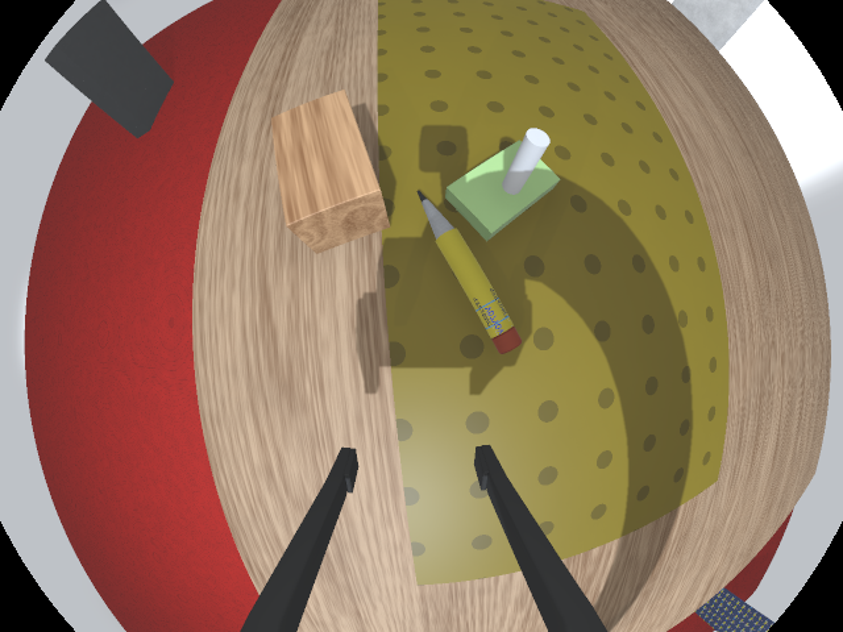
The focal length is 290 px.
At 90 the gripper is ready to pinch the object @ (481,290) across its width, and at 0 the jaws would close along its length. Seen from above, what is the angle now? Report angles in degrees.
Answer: 62
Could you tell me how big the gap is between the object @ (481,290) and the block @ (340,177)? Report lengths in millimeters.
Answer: 23
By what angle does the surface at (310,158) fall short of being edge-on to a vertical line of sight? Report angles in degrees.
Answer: 90
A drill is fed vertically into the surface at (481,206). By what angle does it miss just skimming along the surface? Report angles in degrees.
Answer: 90
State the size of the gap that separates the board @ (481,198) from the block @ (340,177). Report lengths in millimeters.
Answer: 41
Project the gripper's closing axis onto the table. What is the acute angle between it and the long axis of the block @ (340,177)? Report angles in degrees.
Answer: 72
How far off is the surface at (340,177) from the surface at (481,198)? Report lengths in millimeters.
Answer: 85
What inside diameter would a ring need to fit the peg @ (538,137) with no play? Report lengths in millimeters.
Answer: 13
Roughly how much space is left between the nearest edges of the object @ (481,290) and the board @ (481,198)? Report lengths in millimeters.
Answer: 12
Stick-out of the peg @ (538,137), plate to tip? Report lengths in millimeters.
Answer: 51
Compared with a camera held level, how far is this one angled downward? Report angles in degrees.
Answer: 84
